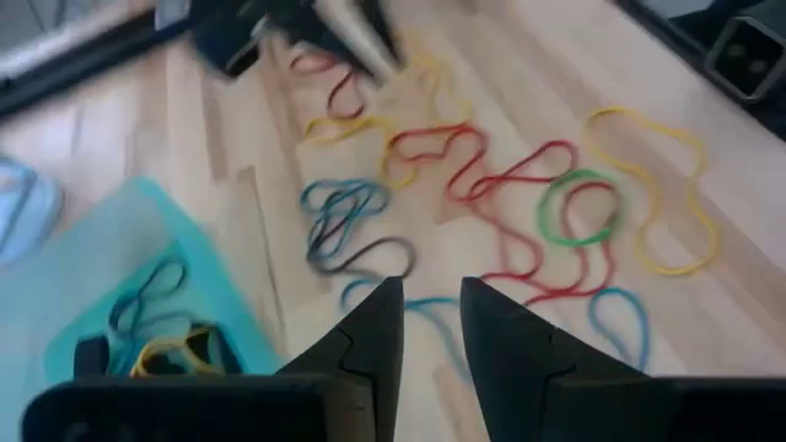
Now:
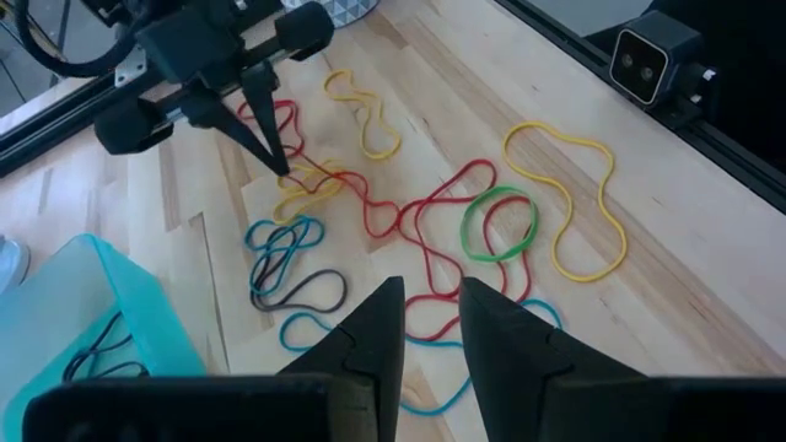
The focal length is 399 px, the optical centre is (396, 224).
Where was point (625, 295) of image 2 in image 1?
[714, 293]
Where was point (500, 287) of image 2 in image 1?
[579, 273]
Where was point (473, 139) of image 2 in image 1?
[551, 119]
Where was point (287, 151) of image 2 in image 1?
[345, 113]
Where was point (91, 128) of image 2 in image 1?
[126, 68]
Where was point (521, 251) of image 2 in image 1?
[602, 238]
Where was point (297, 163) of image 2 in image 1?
[358, 126]
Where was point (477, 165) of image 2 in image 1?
[555, 145]
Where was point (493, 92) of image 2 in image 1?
[573, 72]
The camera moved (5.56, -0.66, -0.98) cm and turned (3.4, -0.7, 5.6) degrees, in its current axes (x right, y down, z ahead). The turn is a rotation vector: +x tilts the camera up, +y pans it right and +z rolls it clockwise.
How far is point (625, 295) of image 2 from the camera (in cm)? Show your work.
Match in image 1: (714, 293)
Lens distortion: small
Corrected for the turn = (714, 293) rotated by (-3.4, 0.7, -5.6) degrees = (732, 286)
Disparity in x = 732 − 625 = 107 px
Pixels from centre = 732 − 396 = 336 px
Depth = (focal length × move right − pixels from centre × move ahead) ÷ disparity = (399 × 5.56 − 336 × (-0.98)) ÷ 107 = (2218.44 − (-329.28)) ÷ 107 = 2547.72 ÷ 107 = 23.8 cm
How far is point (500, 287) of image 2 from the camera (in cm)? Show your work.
Match in image 1: (579, 273)
Lens distortion: small
Corrected for the turn = (579, 273) rotated by (-3.4, 0.7, -5.6) degrees = (592, 279)
Disparity in x = 592 − 500 = 92 px
Pixels from centre = 592 − 396 = 196 px
Depth = (focal length × move right − pixels from centre × move ahead) ÷ disparity = (399 × 5.56 − 196 × (-0.98)) ÷ 92 = (2218.44 − (-192.08)) ÷ 92 = 2410.52 ÷ 92 = 26.2 cm
